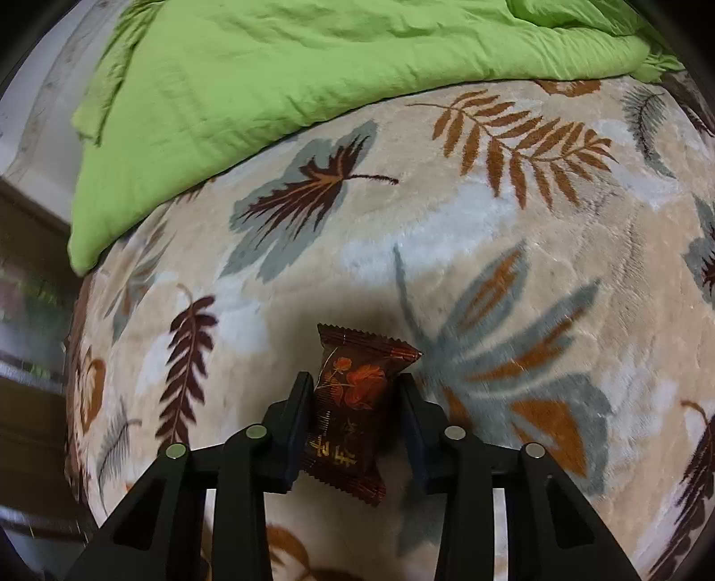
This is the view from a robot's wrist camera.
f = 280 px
Operator: Estimate how far from the lens the dark brown snack wrapper located at column 353, row 393 is. Answer in a sentence.
Robot: The depth is 103 mm.
Operator: Estimate how far from the lens the blanket located at column 492, row 224 is. Answer in a sentence.
Robot: The depth is 132 mm.
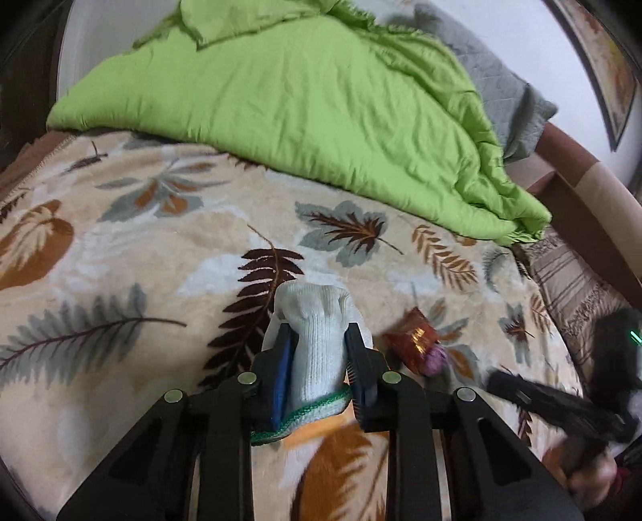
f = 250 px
Operator: Estimate how far from the lens the red foil snack wrapper located at column 409, row 335 is. Answer in a sentence.
Robot: The depth is 208 mm.
Operator: Estimate how far from the lens the rumpled lime-green duvet located at column 301, row 100 is. Answer in a sentence.
Robot: The depth is 331 mm.
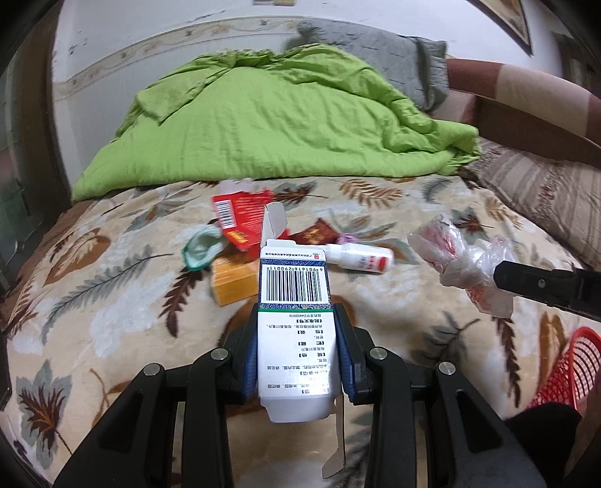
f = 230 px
Operator: Estimate how far from the lens the medicine carton located at column 293, row 330 is. Answer in a sentence.
Robot: The depth is 94 mm.
Operator: Estimate how far from the lens pixel column 460, row 195 is. Answer in a sentence.
Robot: The depth is 463 mm.
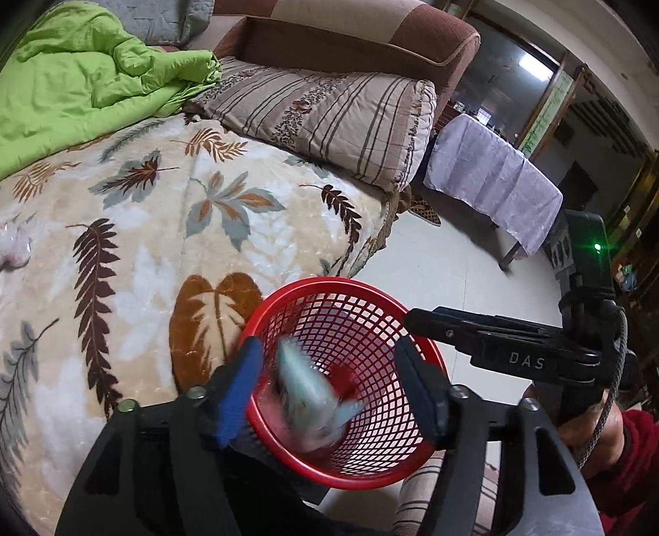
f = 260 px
Operator: Estimate how far from the lens pixel column 430, row 121 is. Answer in a sentence.
Robot: The depth is 474 mm.
Operator: Estimate how far from the lens the red wrapper located at column 346, row 377 is. Answer in a sentence.
Robot: The depth is 301 mm.
